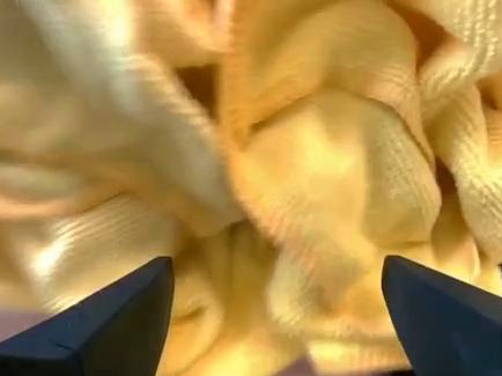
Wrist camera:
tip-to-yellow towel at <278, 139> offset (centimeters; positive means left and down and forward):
0.2, -3.8, 0.2
